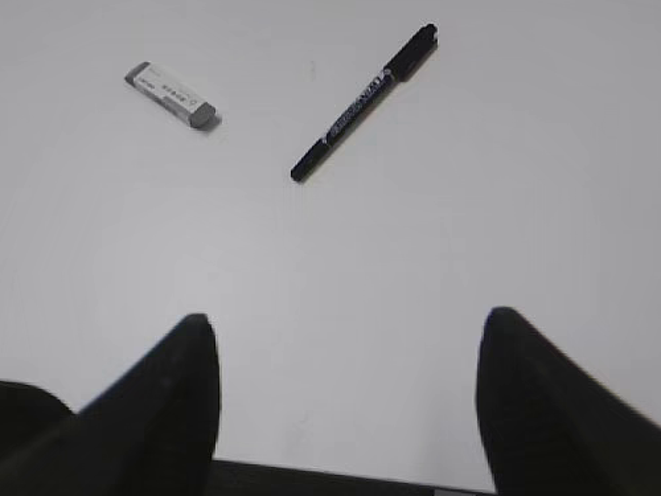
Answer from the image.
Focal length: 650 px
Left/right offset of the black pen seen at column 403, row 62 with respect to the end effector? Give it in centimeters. Right by 3.7 cm
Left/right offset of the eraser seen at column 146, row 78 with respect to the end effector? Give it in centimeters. Left by 11.6 cm
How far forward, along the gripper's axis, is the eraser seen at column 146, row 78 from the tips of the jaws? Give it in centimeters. 29.0 cm
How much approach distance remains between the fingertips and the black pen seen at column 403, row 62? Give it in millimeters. 302 mm
